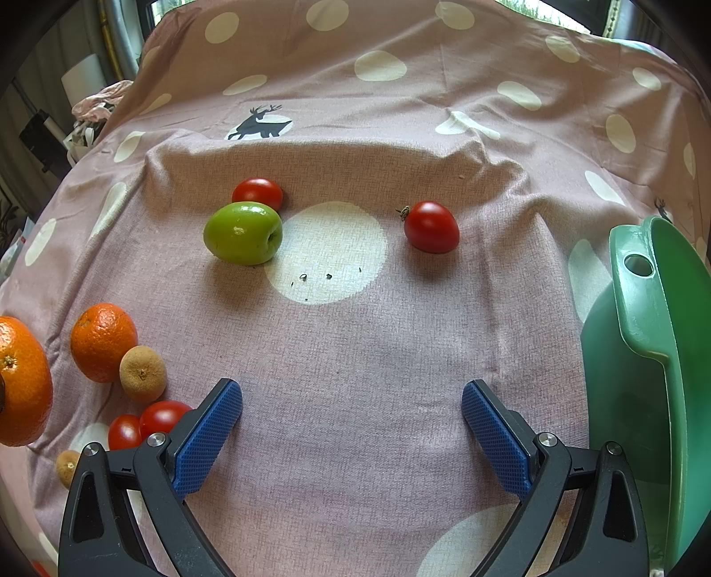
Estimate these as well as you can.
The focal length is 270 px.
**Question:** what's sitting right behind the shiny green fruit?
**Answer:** a small red tomato is right behind it.

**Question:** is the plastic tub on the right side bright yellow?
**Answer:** no, the tub on the right is green, not yellow.

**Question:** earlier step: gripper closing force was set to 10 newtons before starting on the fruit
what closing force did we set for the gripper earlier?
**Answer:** it was set to 10 newtons.

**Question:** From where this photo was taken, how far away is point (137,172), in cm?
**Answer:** 14.5cm

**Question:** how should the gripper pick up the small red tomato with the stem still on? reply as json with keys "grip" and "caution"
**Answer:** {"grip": "close both fingers gently on its sides", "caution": "don't squeeze hard, it could burst"}

